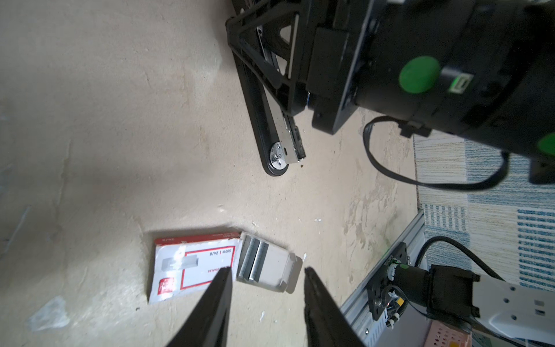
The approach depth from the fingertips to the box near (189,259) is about 4.3cm.
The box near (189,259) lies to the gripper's left.
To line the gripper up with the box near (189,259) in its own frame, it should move 5.7cm to the left and 3.8cm down.
